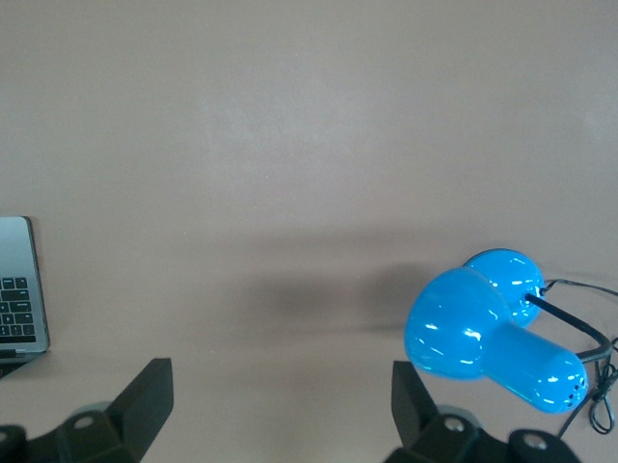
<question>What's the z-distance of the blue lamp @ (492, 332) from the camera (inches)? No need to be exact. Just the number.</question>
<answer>13</answer>
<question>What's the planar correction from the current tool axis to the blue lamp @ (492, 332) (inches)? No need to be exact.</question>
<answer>7 to the right, 2 down</answer>
